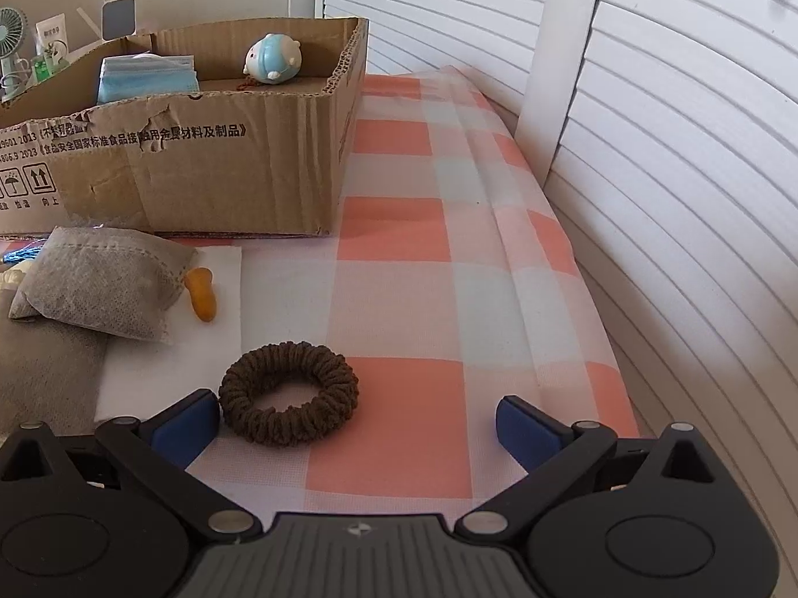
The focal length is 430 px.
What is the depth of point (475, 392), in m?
0.156
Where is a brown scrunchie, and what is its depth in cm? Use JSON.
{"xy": [262, 369], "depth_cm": 15.2}
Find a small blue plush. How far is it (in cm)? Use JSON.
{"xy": [275, 59], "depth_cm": 31.9}
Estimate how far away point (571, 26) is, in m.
0.242
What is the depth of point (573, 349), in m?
0.171
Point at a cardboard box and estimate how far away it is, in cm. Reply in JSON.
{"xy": [217, 160], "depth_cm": 17.9}
